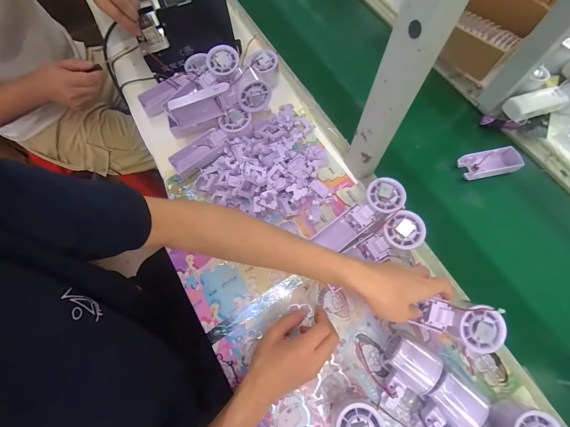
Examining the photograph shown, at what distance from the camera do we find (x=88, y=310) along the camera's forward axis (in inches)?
9.85

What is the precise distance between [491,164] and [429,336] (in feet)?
1.118

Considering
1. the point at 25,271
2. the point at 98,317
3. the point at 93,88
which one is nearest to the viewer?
the point at 25,271

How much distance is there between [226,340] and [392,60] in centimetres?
42.8

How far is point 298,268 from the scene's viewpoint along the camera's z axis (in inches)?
12.52

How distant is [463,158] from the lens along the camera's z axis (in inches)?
20.03

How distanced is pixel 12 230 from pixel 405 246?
42.6cm

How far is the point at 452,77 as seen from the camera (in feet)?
2.014

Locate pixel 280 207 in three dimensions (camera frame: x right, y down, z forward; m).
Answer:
(-0.008, -0.011, 0.463)

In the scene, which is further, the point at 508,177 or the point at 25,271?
the point at 508,177

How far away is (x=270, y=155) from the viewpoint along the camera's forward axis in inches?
19.03

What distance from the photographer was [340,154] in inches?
20.14

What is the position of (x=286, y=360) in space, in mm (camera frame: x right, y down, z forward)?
(2, 183, 338)

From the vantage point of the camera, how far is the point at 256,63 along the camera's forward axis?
519 mm

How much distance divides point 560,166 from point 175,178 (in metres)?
0.731

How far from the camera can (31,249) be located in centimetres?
20.8

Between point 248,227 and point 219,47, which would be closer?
point 248,227

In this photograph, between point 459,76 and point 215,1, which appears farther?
point 459,76

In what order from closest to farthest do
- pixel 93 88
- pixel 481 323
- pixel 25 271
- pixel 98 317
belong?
1. pixel 25 271
2. pixel 98 317
3. pixel 481 323
4. pixel 93 88

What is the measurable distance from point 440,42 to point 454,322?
33.5 cm

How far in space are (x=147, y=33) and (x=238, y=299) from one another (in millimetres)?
529

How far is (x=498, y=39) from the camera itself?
581mm

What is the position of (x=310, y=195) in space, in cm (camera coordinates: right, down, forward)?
(4.5, -3.1, 47.3)
